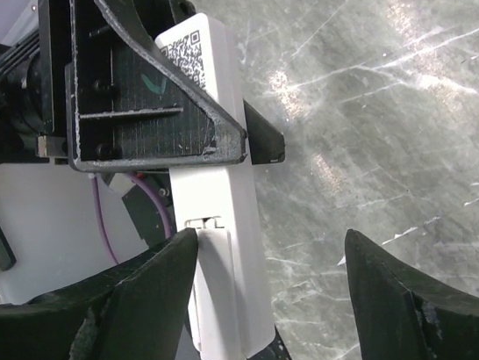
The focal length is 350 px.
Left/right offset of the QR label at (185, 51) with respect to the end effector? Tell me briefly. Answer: For the QR label at (185, 51): 3.8 cm left.
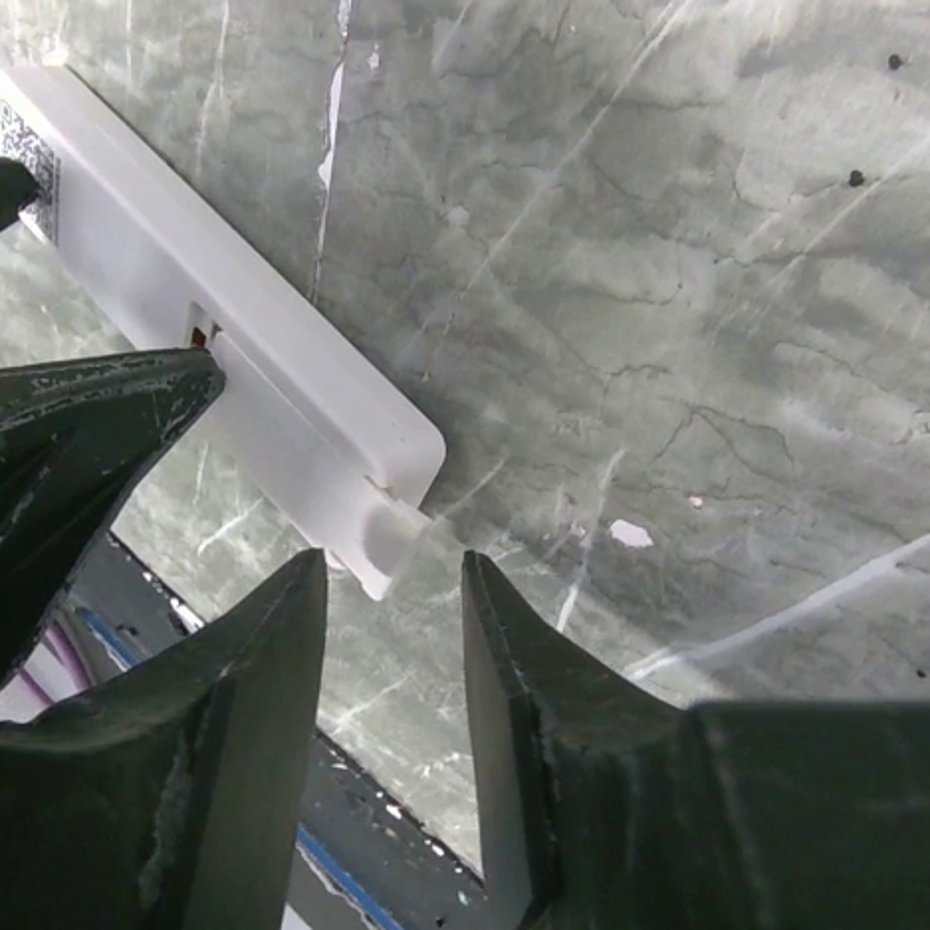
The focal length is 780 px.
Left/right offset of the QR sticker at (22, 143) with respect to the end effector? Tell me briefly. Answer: For the QR sticker at (22, 143): 9.2 cm left.
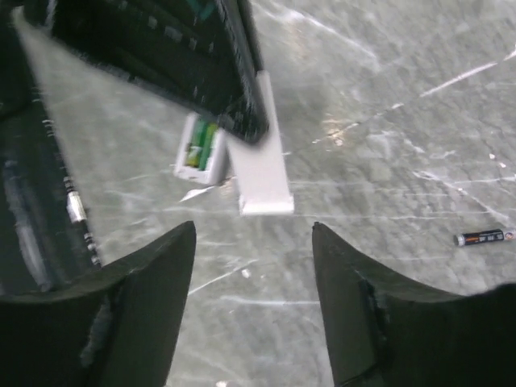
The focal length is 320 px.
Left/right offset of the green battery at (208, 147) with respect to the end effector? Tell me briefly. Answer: For the green battery at (208, 147): 4.4 cm left.
